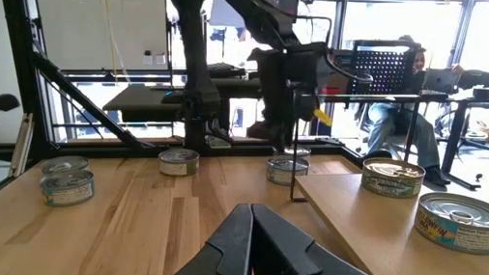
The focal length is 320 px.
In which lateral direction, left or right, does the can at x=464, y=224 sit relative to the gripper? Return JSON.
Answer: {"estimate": "right"}
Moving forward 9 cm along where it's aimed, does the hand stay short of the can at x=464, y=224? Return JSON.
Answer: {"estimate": true}
